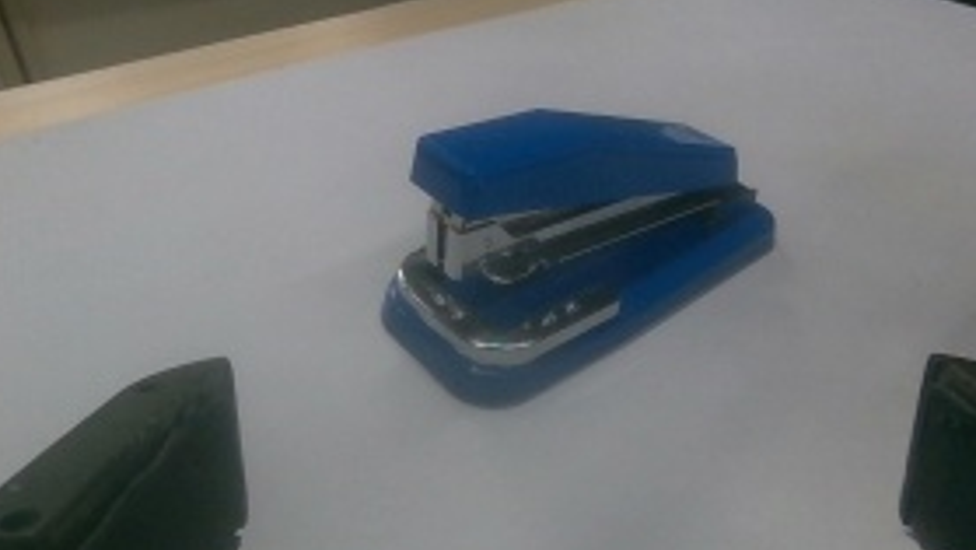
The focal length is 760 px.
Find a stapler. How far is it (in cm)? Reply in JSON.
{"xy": [592, 218], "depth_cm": 22.1}
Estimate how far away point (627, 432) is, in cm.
19.7
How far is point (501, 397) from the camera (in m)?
0.200
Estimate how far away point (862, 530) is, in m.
0.178
